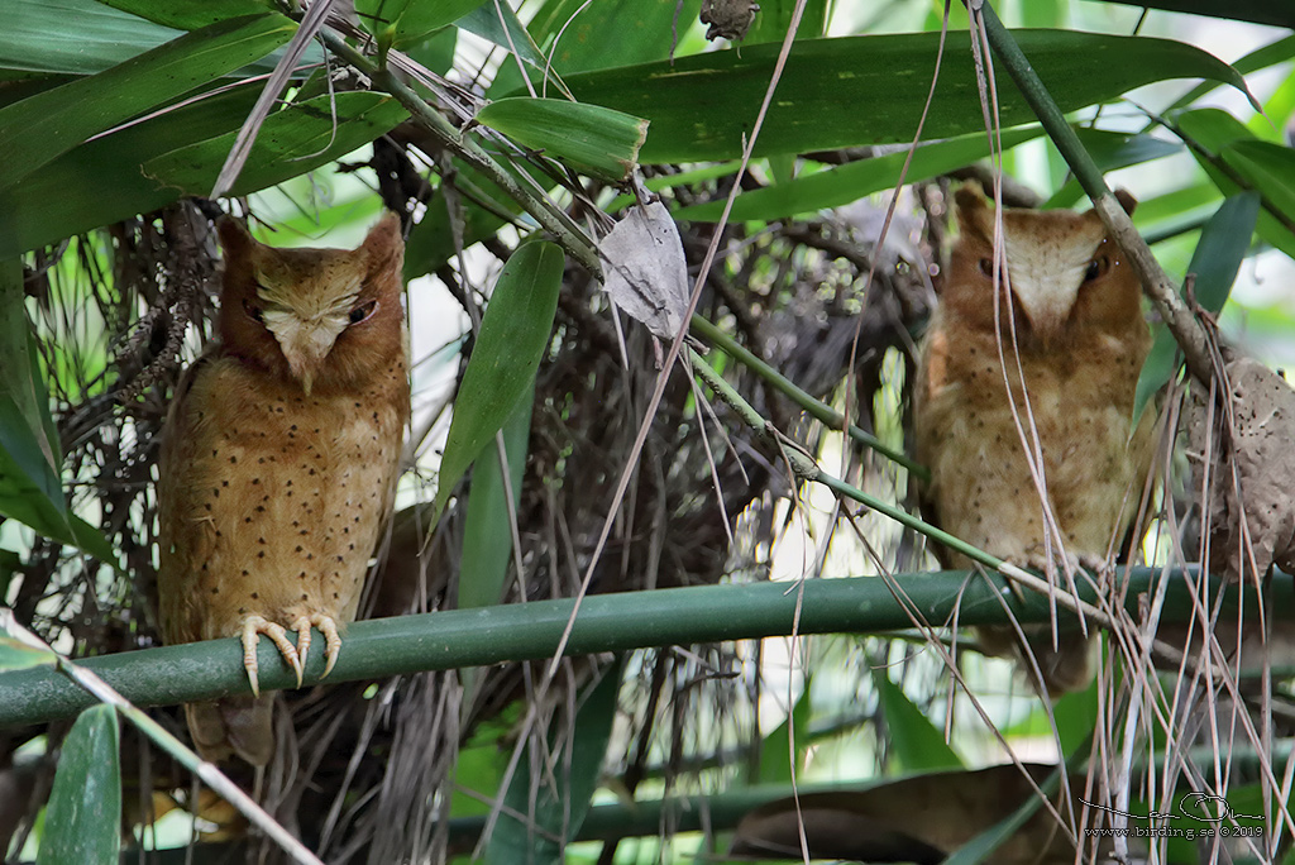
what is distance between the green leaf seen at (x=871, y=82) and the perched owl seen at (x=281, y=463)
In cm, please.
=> 28.6 cm.
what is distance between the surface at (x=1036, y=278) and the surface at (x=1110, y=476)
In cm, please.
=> 9.6 cm.
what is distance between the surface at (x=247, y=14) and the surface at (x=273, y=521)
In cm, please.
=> 25.2 cm.
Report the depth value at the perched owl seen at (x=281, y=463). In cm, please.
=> 71.8 cm.
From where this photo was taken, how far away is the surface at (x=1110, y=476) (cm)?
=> 79.0 cm.
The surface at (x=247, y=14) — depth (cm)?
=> 53.3 cm.
